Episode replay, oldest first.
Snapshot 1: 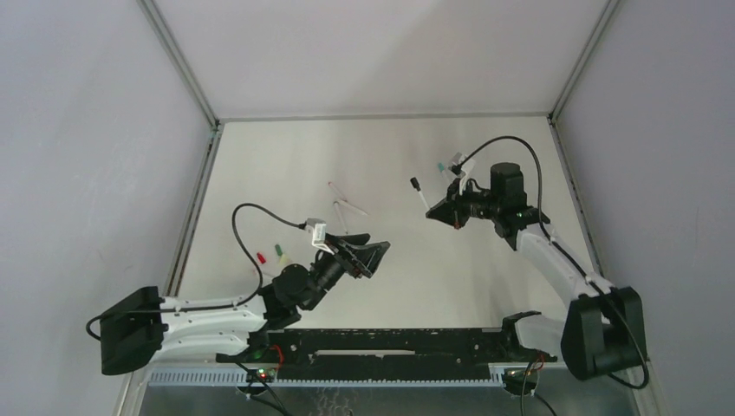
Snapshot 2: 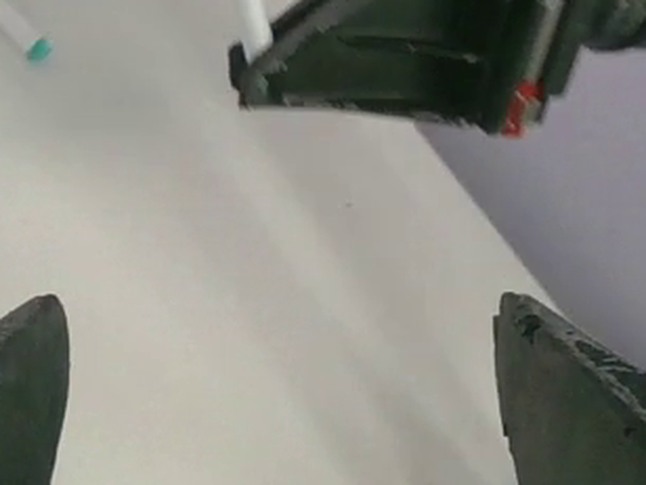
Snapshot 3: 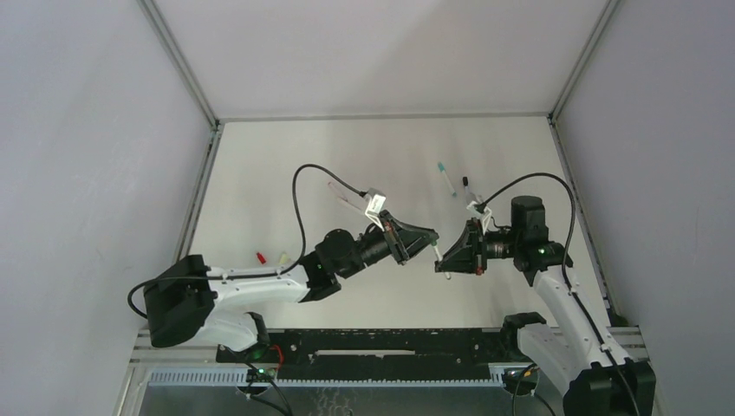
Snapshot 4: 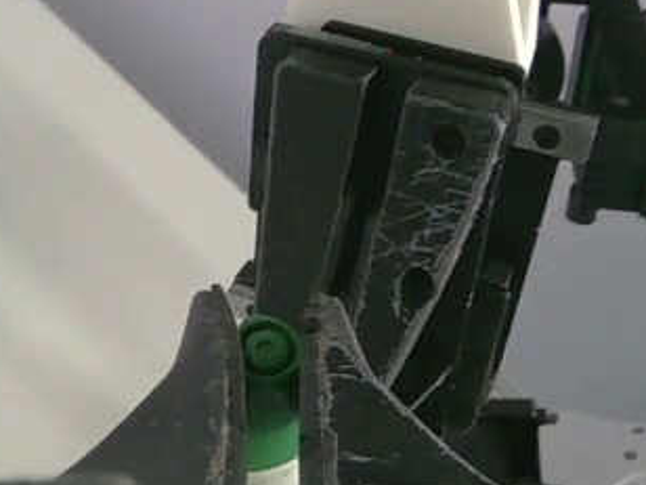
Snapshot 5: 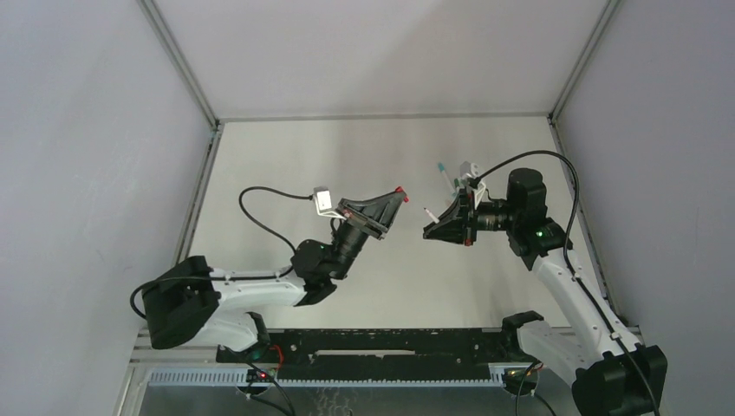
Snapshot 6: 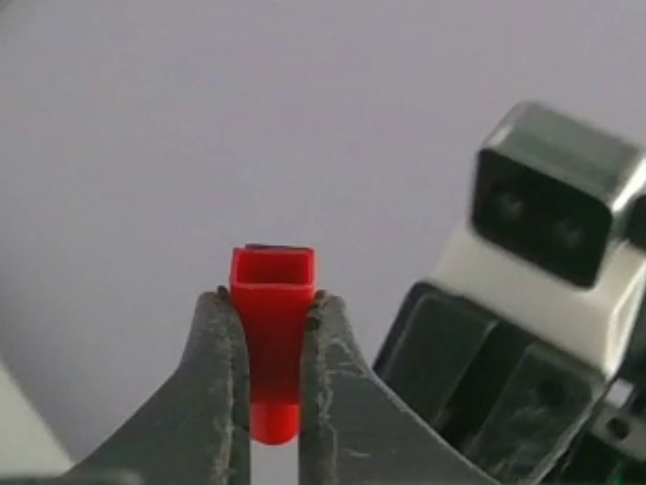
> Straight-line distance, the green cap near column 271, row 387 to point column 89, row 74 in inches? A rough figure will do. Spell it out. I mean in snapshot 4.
nineteen inches
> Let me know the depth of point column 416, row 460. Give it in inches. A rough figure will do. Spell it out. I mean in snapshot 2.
nineteen inches
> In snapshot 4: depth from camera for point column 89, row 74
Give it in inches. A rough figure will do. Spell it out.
twenty-two inches
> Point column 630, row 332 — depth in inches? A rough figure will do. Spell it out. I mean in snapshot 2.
thirty inches
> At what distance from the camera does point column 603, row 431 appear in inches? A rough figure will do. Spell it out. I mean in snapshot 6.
ten inches
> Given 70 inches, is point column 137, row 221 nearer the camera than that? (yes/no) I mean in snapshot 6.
yes
